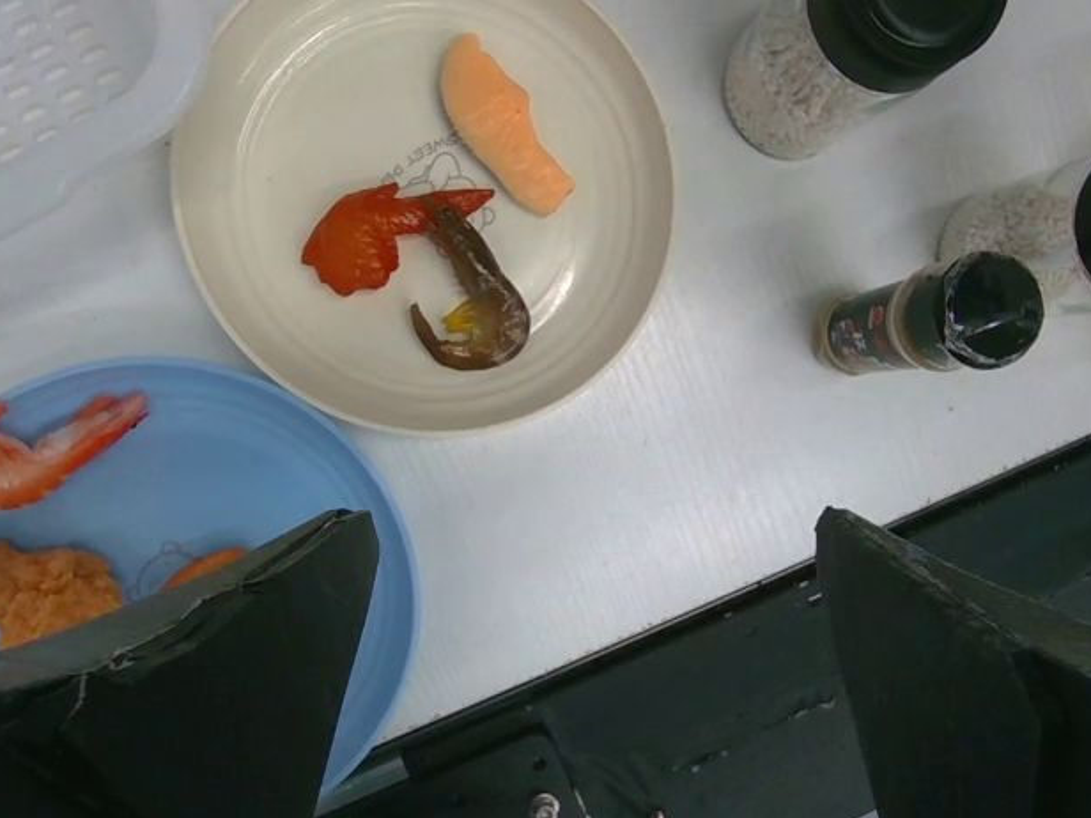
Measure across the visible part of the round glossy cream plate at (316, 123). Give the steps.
Physical size ~ 19.7 cm
Edge pixels: (176, 216), (672, 216)
Size in the image = 672 - 176 = 496 px
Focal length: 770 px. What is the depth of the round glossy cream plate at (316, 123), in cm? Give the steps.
Depth = focal length * physical size / size in the image = 770 * 19.7 / 496 = 30.6 cm
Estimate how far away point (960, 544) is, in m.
0.388
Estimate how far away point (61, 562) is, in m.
0.290
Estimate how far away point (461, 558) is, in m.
0.344
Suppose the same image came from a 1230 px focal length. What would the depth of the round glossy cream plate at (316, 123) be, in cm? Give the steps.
Depth = focal length * physical size / size in the image = 1230 * 19.7 / 496 = 48.9 cm
